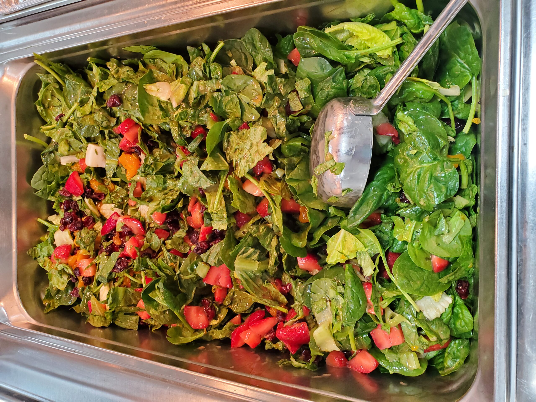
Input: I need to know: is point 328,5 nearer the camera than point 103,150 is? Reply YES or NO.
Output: YES
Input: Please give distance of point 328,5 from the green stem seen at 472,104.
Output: 13.4 cm
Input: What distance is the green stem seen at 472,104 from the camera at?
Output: 29.6 cm
